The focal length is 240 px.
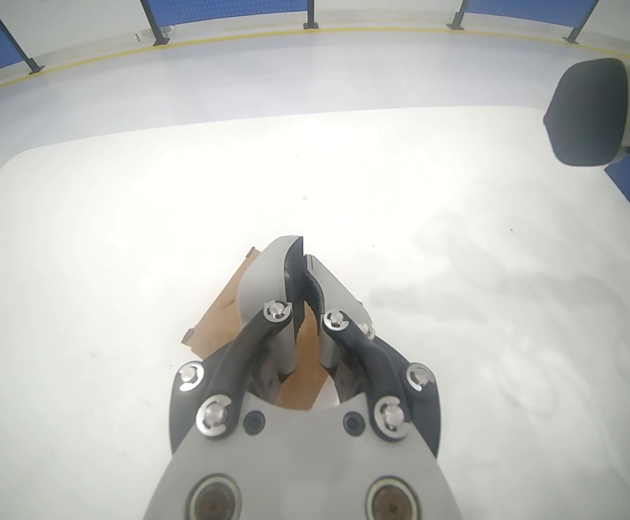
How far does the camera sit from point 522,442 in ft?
0.580

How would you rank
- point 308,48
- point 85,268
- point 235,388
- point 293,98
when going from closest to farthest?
point 235,388, point 85,268, point 293,98, point 308,48

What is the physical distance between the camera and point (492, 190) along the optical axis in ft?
0.996

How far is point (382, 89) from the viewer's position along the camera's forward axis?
1.670 meters

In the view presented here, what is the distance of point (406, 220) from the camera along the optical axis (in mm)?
284

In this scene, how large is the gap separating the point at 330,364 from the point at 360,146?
339 mm

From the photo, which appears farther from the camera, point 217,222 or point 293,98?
point 293,98

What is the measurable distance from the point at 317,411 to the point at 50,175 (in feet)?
1.693

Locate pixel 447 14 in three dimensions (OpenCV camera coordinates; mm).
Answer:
(1424, -2477, 2130)

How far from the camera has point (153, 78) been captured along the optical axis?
6.038 ft

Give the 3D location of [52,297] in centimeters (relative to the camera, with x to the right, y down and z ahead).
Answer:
(-28.4, 4.2, 24.5)

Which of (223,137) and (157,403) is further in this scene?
(223,137)

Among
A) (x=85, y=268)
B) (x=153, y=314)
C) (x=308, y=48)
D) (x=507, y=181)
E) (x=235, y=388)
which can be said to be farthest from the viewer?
(x=308, y=48)

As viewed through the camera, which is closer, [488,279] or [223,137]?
[488,279]

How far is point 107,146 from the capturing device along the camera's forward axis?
36.1 centimetres

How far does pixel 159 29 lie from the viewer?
6.803 feet

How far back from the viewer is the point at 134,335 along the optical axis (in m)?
0.225

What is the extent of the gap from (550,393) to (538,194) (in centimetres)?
25.4

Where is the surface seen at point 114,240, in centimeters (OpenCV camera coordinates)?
(-23.4, -2.5, 27.9)

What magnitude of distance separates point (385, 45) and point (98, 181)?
2674 mm

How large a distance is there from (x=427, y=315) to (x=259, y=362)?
207mm

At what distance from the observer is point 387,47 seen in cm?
198.6

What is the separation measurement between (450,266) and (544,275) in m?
0.108
